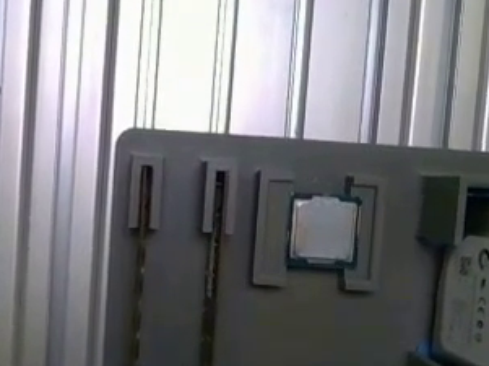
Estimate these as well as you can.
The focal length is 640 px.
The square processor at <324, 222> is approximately 0.035 m in width.
